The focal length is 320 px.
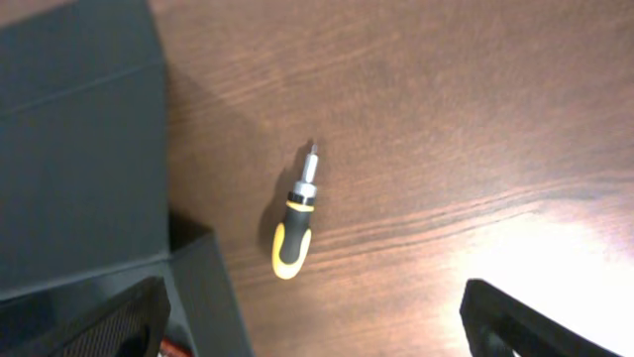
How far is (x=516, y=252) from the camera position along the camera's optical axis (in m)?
0.281

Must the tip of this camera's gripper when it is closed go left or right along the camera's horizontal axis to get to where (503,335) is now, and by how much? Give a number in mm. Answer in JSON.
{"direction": "right", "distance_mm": 45}

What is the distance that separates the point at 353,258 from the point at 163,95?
0.222 meters

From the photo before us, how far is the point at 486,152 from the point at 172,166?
28.5cm

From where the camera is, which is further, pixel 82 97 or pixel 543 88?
pixel 82 97

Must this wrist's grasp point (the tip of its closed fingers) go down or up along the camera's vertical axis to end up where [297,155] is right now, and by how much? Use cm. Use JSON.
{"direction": "up", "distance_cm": 5.5}

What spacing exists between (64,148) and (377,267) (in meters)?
0.298

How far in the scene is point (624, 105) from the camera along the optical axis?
0.261 meters

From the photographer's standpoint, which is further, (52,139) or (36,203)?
(52,139)

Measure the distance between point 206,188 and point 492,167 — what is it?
0.848ft

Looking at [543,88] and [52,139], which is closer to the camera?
[543,88]

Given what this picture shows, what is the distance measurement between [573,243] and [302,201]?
237 millimetres

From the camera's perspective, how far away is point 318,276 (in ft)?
0.989

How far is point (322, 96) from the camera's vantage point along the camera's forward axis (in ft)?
0.933

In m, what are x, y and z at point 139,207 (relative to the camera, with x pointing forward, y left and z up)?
(0.236, 0.129, -0.022)

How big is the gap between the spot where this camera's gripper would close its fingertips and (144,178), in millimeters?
202

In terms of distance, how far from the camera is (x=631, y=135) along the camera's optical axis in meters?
0.262

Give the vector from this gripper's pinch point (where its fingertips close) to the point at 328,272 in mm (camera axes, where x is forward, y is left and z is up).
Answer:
(205, -14, -54)

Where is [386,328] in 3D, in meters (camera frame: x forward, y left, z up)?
(0.300, -0.068, -0.142)

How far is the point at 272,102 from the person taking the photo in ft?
0.950

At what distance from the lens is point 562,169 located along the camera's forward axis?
0.270 meters

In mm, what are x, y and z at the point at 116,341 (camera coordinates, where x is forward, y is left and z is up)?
(72, 45, -37)

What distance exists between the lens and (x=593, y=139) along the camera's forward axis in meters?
0.265

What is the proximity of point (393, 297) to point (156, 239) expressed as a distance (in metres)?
0.210

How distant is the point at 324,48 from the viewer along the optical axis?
0.919ft
